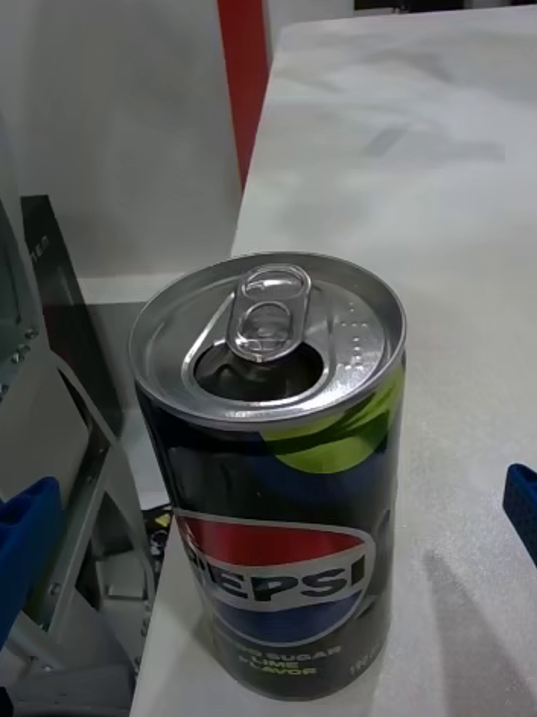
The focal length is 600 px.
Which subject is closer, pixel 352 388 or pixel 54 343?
pixel 352 388

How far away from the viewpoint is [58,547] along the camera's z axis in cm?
41.5

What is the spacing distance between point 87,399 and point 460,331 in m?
0.31

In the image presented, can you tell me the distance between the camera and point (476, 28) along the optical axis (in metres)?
0.74

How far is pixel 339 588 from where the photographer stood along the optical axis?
0.12 meters

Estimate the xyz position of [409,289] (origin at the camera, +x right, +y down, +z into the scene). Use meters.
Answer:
(0.070, -0.034, 0.293)

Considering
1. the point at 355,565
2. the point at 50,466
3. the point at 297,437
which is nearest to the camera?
the point at 297,437

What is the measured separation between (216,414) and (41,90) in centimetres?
109.3

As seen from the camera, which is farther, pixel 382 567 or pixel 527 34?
pixel 527 34

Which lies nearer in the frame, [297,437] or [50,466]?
[297,437]

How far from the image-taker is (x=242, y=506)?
10.4 cm

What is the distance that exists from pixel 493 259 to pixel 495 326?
60 millimetres

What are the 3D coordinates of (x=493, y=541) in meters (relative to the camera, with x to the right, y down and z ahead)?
(0.069, 0.056, 0.185)

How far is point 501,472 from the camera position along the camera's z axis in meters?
0.20

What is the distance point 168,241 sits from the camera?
118.2cm

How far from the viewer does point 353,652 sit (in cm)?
14.3

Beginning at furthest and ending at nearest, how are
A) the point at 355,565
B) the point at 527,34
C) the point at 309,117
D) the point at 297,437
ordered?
the point at 527,34, the point at 309,117, the point at 355,565, the point at 297,437

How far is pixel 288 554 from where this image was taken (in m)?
0.11

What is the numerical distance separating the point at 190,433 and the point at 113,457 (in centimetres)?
43.1

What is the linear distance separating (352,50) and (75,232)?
27.15 inches

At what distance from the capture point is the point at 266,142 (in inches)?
18.23

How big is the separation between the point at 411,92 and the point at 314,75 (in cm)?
11.7

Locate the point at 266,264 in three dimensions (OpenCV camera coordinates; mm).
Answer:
(0, -20, 126)
